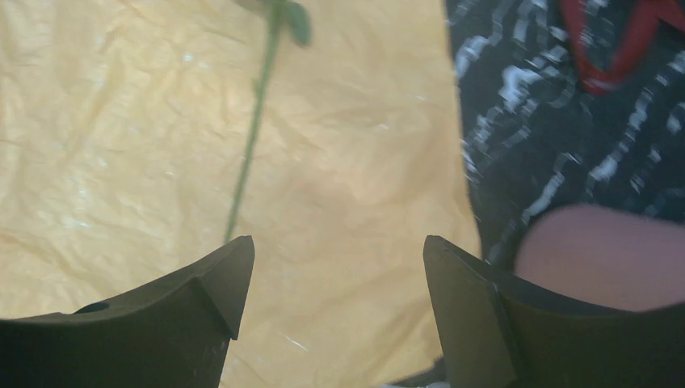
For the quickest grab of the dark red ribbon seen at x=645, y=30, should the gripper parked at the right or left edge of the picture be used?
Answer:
right
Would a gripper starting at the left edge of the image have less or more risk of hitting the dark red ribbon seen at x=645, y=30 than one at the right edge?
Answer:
less
